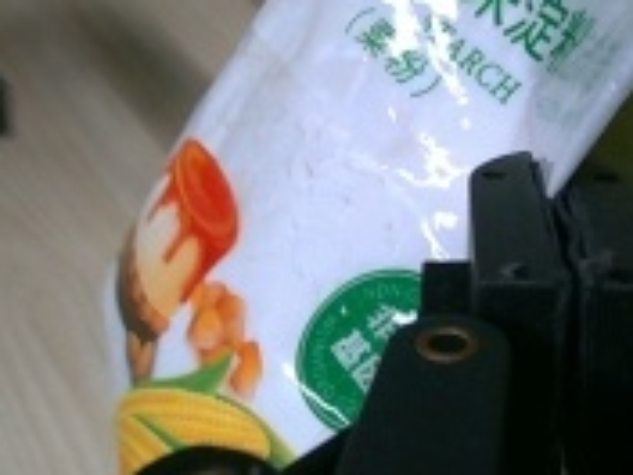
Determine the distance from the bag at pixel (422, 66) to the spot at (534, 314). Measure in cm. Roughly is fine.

Approx. 5 centimetres.

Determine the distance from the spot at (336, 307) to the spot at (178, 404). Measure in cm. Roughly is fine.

Approx. 4 centimetres.

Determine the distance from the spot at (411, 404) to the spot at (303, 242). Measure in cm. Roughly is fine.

Approx. 7 centimetres.

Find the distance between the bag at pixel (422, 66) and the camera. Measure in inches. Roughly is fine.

Approx. 5 inches.

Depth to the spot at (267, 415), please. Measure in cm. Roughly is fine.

Approx. 12 centimetres.

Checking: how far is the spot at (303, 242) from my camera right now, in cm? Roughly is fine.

Approx. 13 centimetres.

